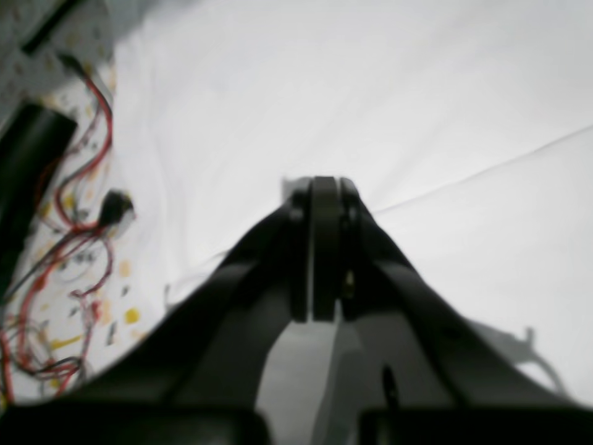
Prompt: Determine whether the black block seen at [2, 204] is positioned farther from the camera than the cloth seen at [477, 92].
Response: Yep

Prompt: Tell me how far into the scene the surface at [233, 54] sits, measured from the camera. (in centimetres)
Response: 24.5

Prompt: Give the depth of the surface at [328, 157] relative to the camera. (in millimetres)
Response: 196

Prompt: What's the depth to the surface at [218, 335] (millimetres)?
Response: 62

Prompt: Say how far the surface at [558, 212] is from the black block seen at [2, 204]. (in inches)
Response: 14.8

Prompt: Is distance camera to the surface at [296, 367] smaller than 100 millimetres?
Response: Nope

